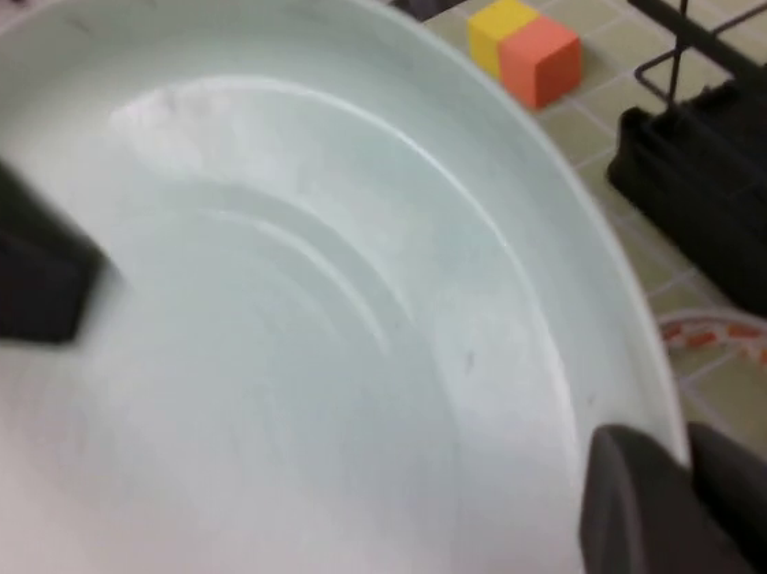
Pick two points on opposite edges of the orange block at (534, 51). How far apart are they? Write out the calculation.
True size ~ 5.0 cm
Edge pixels: (520, 28), (562, 95)
Apparent size = sqrt((562 - 520)**2 + (95 - 28)**2) = 79 px
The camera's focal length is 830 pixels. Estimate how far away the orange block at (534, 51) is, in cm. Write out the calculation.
Depth = focal length * true size / apparent size = 830 * 5.0 / 79 = 52.5 cm
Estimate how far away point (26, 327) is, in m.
0.161
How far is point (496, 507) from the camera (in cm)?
13.8
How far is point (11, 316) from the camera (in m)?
0.159
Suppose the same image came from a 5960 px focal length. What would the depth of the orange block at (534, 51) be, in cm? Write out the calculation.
Depth = focal length * true size / apparent size = 5960 * 5.0 / 79 = 377.2 cm
